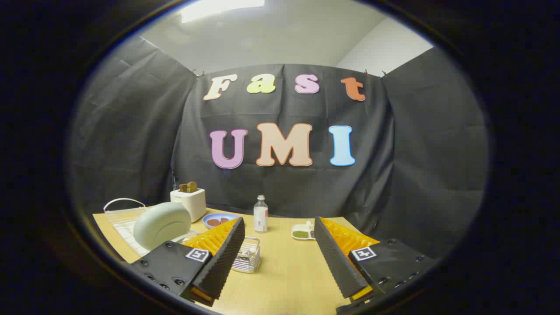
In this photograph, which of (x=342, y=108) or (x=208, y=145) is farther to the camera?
(x=208, y=145)

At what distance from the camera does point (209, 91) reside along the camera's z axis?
102.0 cm

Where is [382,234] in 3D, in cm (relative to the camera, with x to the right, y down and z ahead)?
(64.3, 53.2, 65.0)

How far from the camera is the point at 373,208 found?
0.745m

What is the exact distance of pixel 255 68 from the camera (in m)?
1.025

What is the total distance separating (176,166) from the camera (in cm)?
98.4

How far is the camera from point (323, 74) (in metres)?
0.955

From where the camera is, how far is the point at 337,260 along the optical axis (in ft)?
0.228

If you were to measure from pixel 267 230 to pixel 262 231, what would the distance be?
37 millimetres

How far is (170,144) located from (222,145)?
20.71 inches

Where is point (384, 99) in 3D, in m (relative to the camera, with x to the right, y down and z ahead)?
(0.775, -0.563, 0.793)

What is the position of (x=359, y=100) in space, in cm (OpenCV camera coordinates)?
(58.5, -55.4, 89.1)

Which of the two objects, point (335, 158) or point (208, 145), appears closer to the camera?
point (335, 158)

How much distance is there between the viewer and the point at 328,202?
2.733 ft

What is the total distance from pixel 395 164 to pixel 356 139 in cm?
33.5

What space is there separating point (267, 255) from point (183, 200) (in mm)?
445

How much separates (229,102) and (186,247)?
46.70 inches

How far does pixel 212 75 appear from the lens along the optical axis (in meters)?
1.040

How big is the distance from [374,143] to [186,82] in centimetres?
173.8

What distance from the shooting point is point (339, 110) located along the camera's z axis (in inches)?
35.53

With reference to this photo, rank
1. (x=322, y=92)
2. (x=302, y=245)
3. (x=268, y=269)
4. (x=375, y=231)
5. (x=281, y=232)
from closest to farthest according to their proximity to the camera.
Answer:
1. (x=268, y=269)
2. (x=302, y=245)
3. (x=281, y=232)
4. (x=375, y=231)
5. (x=322, y=92)

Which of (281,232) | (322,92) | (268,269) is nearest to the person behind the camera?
(268,269)
